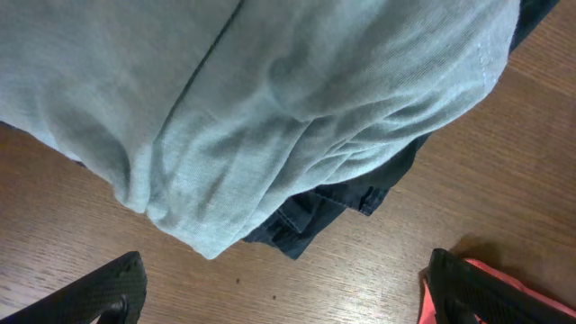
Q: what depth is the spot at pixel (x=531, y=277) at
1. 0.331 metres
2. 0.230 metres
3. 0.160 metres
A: 2
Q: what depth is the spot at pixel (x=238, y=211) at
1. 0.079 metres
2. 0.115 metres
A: 2
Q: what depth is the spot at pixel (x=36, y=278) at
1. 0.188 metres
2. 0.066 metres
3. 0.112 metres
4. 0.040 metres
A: 1
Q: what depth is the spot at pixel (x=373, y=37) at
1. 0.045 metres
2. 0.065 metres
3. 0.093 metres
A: 3
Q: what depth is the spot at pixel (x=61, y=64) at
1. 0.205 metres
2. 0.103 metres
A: 2
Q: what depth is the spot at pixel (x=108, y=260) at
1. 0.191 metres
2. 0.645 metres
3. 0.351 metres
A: 1
